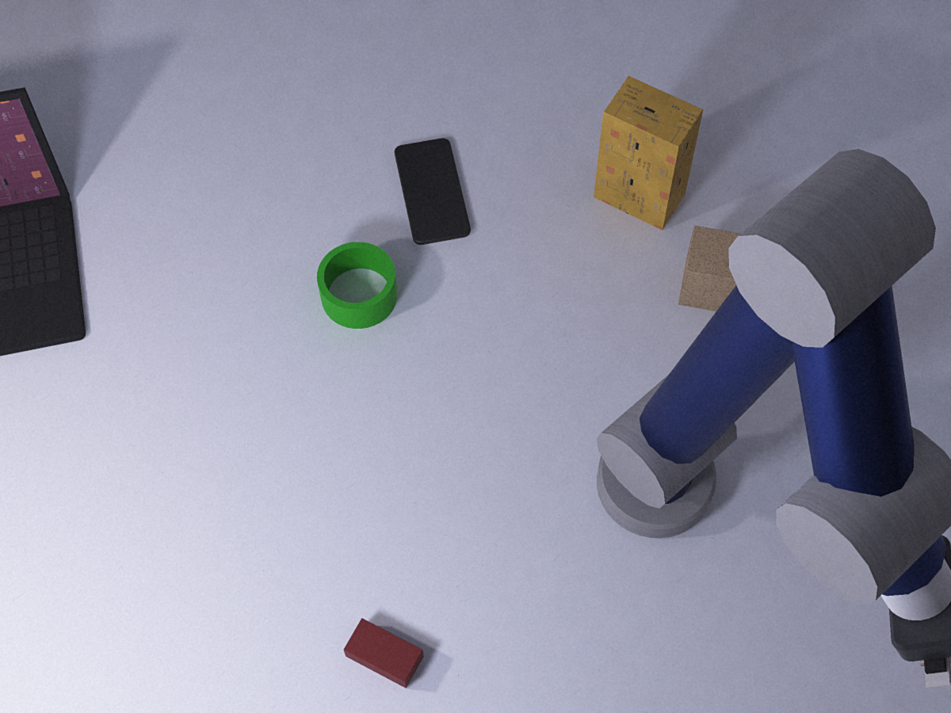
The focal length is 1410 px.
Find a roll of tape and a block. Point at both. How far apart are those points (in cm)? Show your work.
Roll of tape: at (353, 261), depth ~ 171.1 cm
Block: at (383, 653), depth ~ 147.7 cm
Offset across the image ~ 43.0 cm
Depth offset = 171.1 - 147.7 = 23.4 cm
Straight-line distance = sqrt(offset across the image**2 + depth offset**2) = sqrt(43.0**2 + 23.4**2) = 49.0 cm
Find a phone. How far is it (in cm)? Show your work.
Position in the image: (432, 191)
Edge pixels: (404, 197), (460, 185)
Apparent size = sqrt((460 - 404)**2 + (197 - 185)**2) = 57 px
True size ~ 7.2 cm
Distance from the camera = focal length * true size / apparent size = 1410 * 7.2 / 57 = 178.1 cm
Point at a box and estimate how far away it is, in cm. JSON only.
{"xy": [646, 151], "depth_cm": 163.4}
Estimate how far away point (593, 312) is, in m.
1.70
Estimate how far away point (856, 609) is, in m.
1.52
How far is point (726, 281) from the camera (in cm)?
163.1
